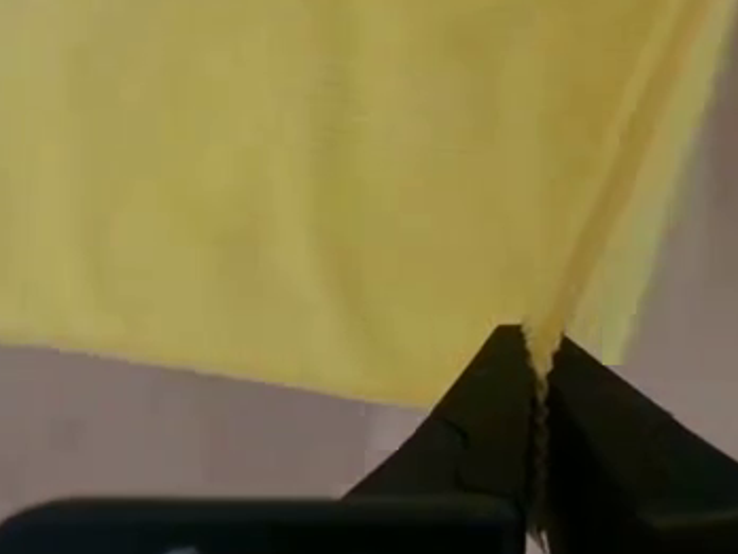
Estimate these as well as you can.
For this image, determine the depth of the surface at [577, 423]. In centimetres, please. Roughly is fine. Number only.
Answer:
8
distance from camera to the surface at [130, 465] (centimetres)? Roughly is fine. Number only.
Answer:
24
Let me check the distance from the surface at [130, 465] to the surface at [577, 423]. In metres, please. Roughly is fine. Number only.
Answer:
0.19
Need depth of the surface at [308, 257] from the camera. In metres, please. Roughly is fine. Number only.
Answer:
0.22
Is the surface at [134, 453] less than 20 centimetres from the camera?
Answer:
No
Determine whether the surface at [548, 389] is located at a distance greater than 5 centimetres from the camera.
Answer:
Yes
